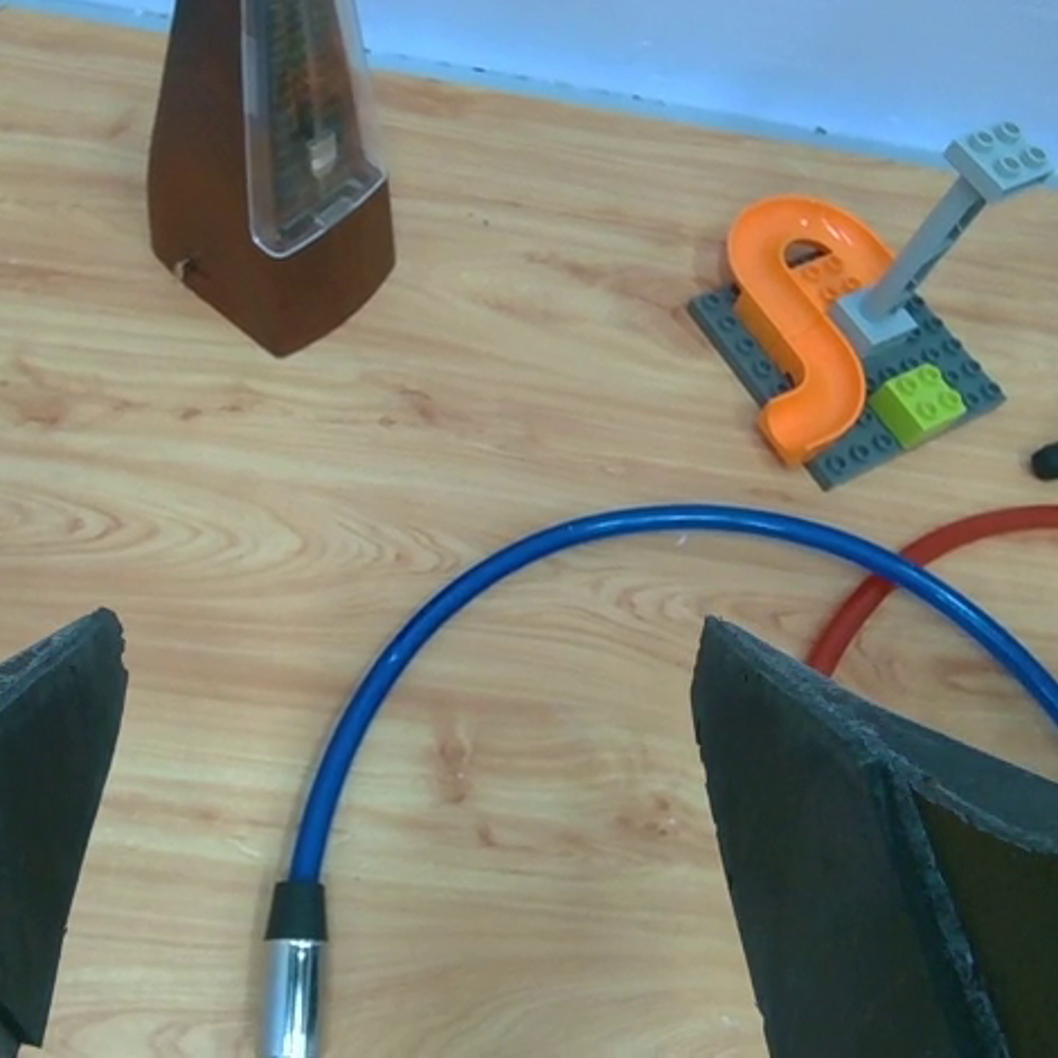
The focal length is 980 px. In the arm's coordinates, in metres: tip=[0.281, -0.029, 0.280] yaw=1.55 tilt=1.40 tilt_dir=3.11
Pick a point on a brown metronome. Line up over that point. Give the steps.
Brown metronome: at (271, 219)
Where the gripper would land: (345, 900)
Gap right in the picture ≈ -0.049 m
Gap up in the picture ≈ 0.272 m
Picture right, in the arm's axes = (cos(yaw), sin(yaw)) = (cos(1.55), sin(1.55)) = (0.021, 1.000)
Picture up, in the arm's axes = (-sin(yaw), cos(yaw)) = (-1.000, 0.021)
Move = gap right × picture right + gap up × picture up = -0.049 × (0.021, 1.000) + 0.272 × (-1.000, 0.021) = (-0.273, -0.043) m
Goal = tip + move = (0.281, -0.029) + (-0.273, -0.043) = (0.008, -0.072) m
Distance to move = √((-0.273)² + (-0.043)²) = 0.276 m
Already lined up (within 0.02 m)? 0.276 ≥ 0.02, so no
